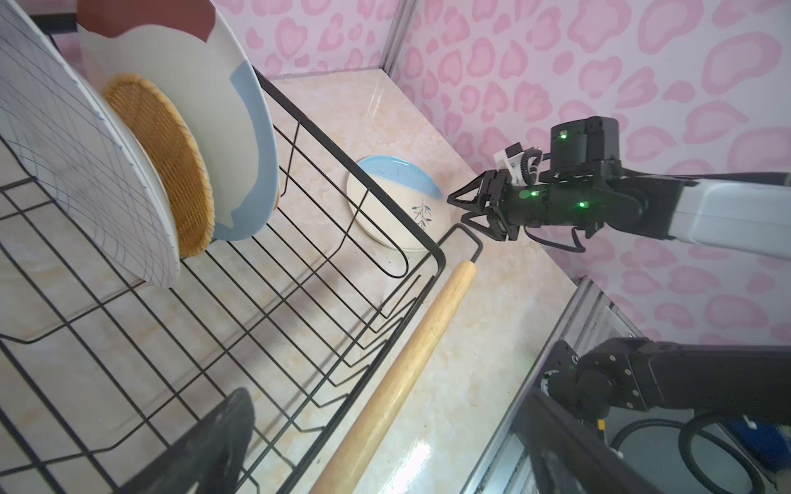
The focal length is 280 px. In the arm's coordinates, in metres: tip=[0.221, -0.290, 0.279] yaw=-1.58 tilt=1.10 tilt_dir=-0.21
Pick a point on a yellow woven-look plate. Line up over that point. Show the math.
Yellow woven-look plate: at (136, 98)
Going straight down, the gripper lands at: (294, 436)
Offset right in the picture ~ -0.203 m
Offset up in the picture ~ 0.250 m
Picture right, in the arm's axes = (cos(yaw), sin(yaw)) = (cos(-1.58), sin(-1.58)) = (-0.009, -1.000)
Picture up, in the arm's axes = (-sin(yaw), cos(yaw)) = (1.000, -0.009)
Move = offset right * picture right + offset up * picture up = -0.203 * (-0.009, -1.000) + 0.250 * (1.000, -0.009) = (0.252, 0.201) m
New position = tip + move = (0.221, -0.290) + (0.252, 0.201) = (0.473, -0.089) m
Length of the move = sqrt(0.252**2 + 0.201**2) = 0.322 m
Already lined up (within 0.02 m)? 0.322 >= 0.02, so no
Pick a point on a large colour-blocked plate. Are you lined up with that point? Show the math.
Large colour-blocked plate: at (171, 42)
Going straight down, the gripper lands at: (294, 436)
Offset right in the picture ~ -0.170 m
Offset up in the picture ~ 0.267 m
Picture right, in the arm's axes = (cos(yaw), sin(yaw)) = (cos(-1.58), sin(-1.58)) = (-0.009, -1.000)
Picture up, in the arm's axes = (-sin(yaw), cos(yaw)) = (1.000, -0.009)
Move = offset right * picture right + offset up * picture up = -0.170 * (-0.009, -1.000) + 0.267 * (1.000, -0.009) = (0.269, 0.168) m
New position = tip + move = (0.221, -0.290) + (0.269, 0.168) = (0.490, -0.122) m
Length of the move = sqrt(0.269**2 + 0.168**2) = 0.317 m
Lined up (within 0.02 m)? 0.317 >= 0.02, so no
